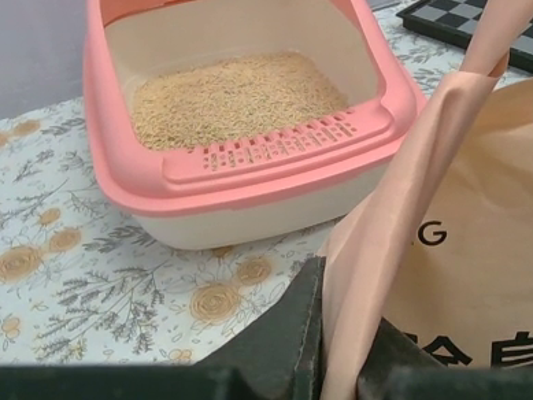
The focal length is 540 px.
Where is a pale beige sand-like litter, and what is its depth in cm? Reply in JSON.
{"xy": [255, 95], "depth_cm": 60.3}
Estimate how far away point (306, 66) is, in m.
0.660
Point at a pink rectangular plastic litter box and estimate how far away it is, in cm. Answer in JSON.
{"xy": [197, 3], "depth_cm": 63.2}
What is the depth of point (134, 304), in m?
0.421
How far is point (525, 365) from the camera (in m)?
0.159
